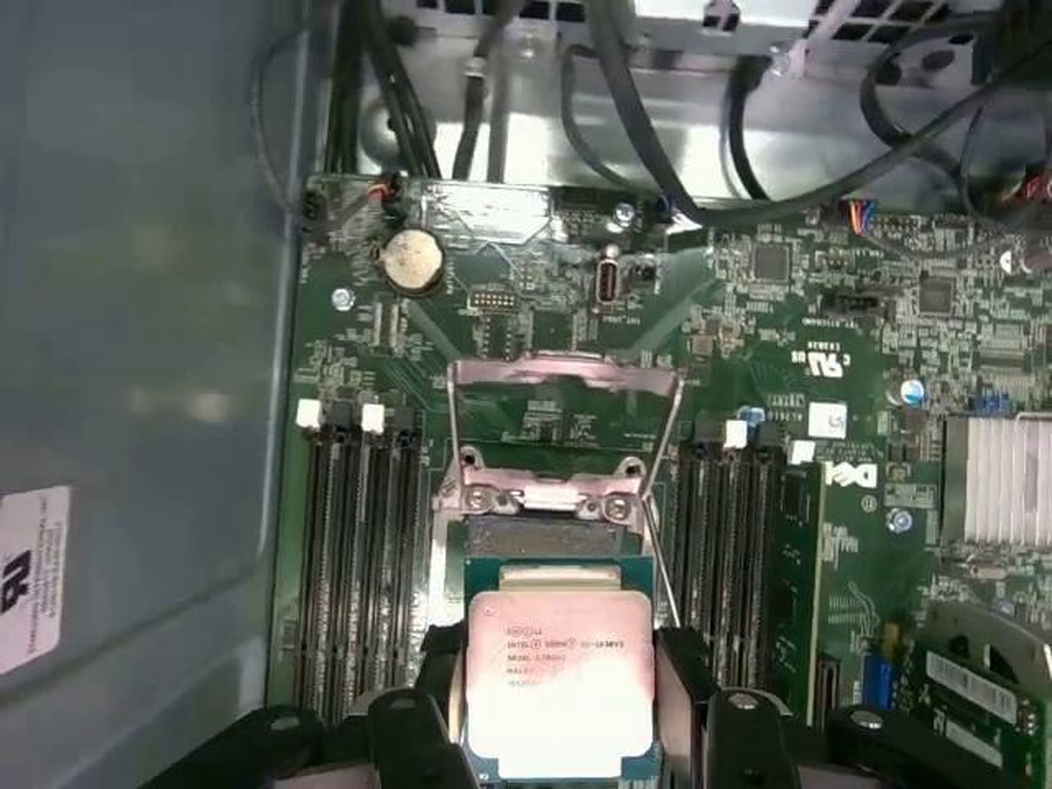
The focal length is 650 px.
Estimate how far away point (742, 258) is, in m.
0.226
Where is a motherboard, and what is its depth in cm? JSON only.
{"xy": [819, 378], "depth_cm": 22.5}
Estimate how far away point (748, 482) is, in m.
0.219
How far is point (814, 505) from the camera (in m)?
0.193
